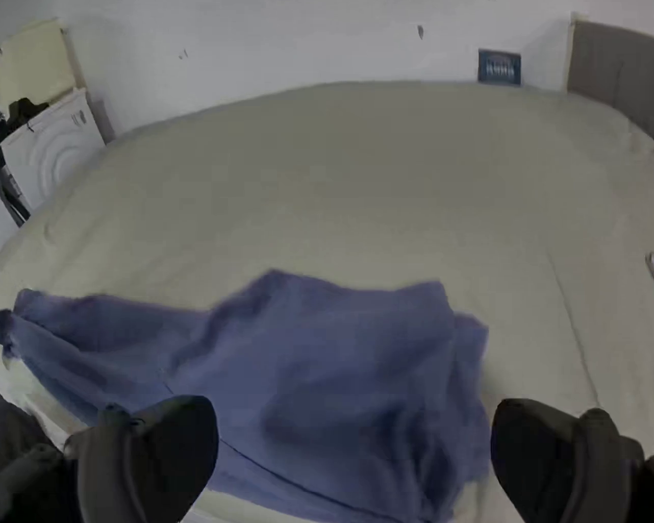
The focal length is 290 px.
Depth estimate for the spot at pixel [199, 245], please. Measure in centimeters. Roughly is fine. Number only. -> 34
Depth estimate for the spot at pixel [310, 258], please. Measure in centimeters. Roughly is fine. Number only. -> 29
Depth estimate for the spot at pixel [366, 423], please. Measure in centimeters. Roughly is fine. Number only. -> 17
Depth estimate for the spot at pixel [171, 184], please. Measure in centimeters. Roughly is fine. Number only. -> 50
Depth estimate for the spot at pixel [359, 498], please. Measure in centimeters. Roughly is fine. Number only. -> 14
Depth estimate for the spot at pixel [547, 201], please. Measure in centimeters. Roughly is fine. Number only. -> 29
